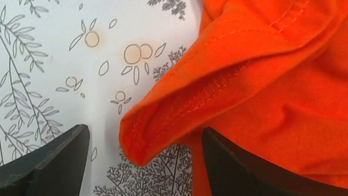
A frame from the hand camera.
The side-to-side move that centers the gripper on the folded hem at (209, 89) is 2.7 centimetres to the right.
